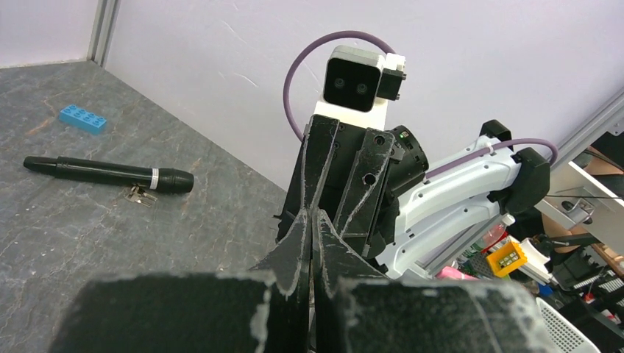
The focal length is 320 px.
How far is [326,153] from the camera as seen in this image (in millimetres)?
224

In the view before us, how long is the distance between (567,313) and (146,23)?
187.4 centimetres

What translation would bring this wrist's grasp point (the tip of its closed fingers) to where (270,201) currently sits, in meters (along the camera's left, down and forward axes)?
(0.104, 0.036, 0.572)

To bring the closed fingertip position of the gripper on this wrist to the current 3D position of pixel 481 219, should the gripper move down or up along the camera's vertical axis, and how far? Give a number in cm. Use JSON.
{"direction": "down", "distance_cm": 4.2}

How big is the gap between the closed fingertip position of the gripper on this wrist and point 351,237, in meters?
0.073

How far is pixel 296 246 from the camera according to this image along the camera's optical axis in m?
0.098

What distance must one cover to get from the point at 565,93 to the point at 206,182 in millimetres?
748

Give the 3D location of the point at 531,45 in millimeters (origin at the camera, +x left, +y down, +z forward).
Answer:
(-414, -256, 610)

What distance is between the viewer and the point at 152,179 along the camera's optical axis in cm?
53.8

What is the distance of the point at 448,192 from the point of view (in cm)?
39.2

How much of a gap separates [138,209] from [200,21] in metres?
0.450

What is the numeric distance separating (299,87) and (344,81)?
1.654 feet

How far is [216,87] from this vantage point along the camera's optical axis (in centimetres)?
76.9

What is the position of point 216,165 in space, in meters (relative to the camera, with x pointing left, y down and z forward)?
(0.226, -0.029, 0.715)

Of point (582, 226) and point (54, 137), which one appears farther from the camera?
point (582, 226)

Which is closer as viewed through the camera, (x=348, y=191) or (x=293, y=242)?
(x=293, y=242)

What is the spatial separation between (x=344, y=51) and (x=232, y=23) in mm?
562

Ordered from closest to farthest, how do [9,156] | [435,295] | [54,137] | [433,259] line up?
[435,295] < [9,156] < [54,137] < [433,259]

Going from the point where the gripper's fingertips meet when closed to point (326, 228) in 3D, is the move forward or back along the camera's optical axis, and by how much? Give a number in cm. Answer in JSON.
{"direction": "back", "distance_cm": 3.4}

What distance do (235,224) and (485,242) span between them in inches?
29.06

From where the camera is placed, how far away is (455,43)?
0.633m

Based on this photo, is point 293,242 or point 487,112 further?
point 487,112

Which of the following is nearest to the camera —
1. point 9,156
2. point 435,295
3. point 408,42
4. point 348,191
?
point 435,295

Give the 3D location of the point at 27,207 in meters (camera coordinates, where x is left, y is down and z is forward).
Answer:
(0.389, 0.040, 0.424)

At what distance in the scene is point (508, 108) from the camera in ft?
2.183

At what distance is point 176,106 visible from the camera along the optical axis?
808mm

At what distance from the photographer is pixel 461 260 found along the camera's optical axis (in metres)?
0.918
